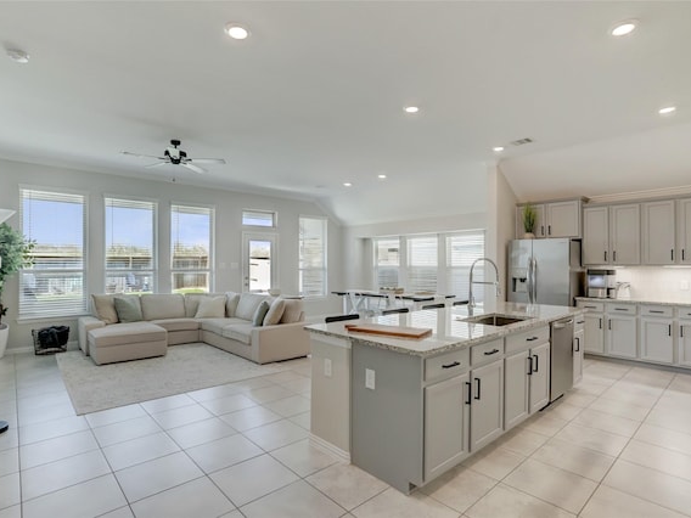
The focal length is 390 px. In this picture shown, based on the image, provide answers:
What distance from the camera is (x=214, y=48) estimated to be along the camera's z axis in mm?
2791

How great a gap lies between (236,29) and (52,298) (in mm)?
5831

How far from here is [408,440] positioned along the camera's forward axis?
7.45ft

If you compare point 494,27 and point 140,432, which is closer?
point 494,27

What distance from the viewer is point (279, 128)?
449 cm

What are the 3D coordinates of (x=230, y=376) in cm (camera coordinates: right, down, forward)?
(-139, 143, 476)

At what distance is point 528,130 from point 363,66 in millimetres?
2410

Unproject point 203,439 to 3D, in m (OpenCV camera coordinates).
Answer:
(-1.11, 1.42, 3.07)

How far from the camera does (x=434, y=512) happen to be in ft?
6.98

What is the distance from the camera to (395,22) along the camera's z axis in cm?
244

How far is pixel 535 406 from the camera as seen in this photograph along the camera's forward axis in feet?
10.7

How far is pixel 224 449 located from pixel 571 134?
4855 millimetres

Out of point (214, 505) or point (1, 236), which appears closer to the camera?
point (214, 505)

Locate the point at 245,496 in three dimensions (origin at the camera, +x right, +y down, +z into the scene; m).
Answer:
(-0.59, 1.41, 2.31)

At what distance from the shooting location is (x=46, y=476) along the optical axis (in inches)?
101

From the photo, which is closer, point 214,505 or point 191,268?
point 214,505

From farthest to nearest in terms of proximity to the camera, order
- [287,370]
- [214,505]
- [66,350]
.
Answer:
[66,350], [287,370], [214,505]

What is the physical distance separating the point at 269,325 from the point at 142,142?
9.61 feet

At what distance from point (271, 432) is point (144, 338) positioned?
10.6ft

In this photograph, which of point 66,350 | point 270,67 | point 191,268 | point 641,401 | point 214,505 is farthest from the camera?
point 191,268

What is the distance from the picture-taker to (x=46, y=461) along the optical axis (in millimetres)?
2750

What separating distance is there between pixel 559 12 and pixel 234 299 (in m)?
6.35

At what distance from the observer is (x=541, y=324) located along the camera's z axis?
10.7 ft
